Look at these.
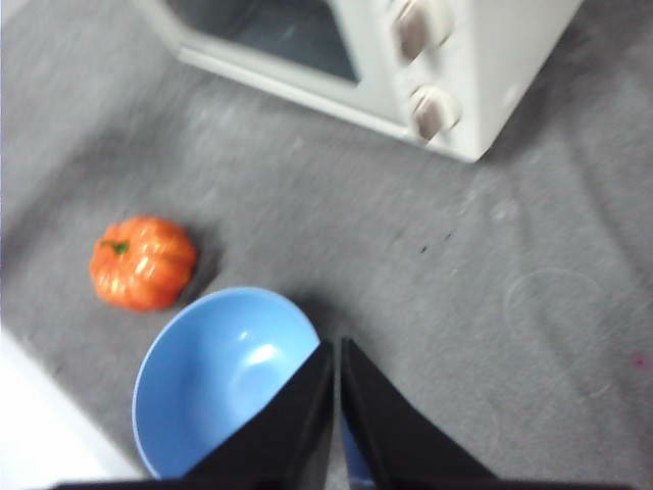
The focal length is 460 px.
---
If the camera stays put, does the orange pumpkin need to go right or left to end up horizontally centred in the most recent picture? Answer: Right.
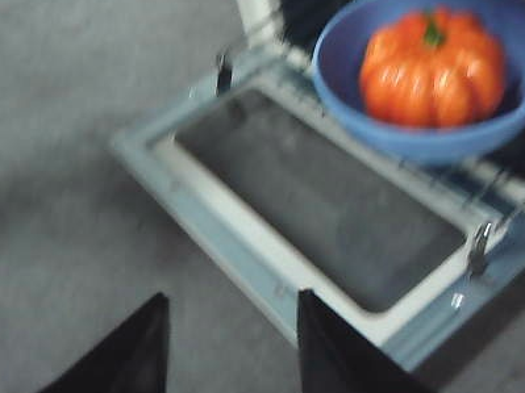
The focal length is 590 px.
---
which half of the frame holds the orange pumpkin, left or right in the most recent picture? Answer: Right.
